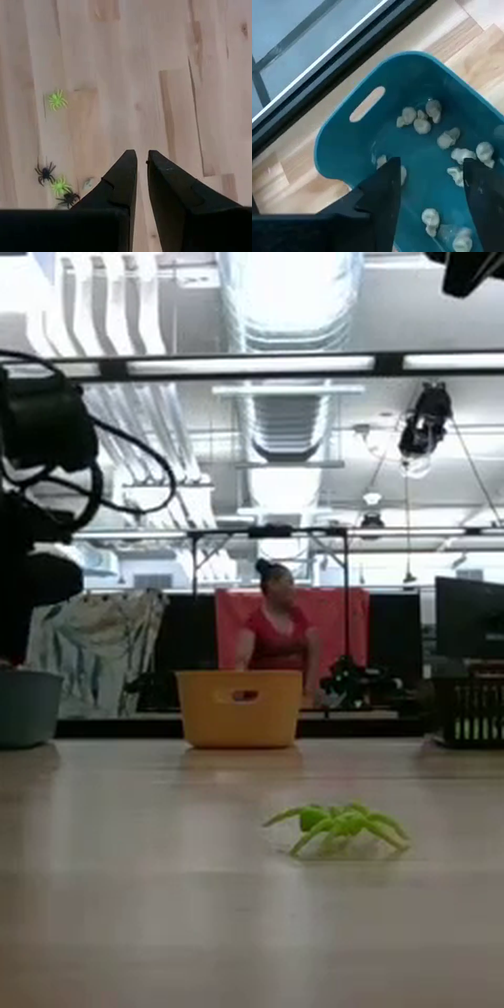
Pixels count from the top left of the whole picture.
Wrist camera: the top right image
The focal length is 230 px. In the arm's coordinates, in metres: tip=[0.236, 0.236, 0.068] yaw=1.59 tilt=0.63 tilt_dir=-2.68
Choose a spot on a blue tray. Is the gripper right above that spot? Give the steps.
Blue tray: pixel (427, 172)
Spot straight below the gripper: (452, 171)
Gap right in the image ≈ -0.019 m
Gap up in the image ≈ 0.000 m
Image right, in the arm's axes = (cos(yaw), sin(yaw)) = (cos(1.59), sin(1.59)) = (-0.019, 1.000)
Image up, in the arm's axes = (-sin(yaw), cos(yaw)) = (-1.000, -0.019)
Move = gap right × image right + gap up × image up = -0.019 × (-0.019, 1.000) + 0.000 × (-1.000, -0.019) = (0.000, -0.019) m
Goal = tip + move = (0.236, 0.236) + (0.000, -0.019) = (0.236, 0.217) m
Distance to move = √(0.000² + (-0.019)²) = 0.019 m
Lined up (within 0.02 m)? 0.019 < 0.02, so yes
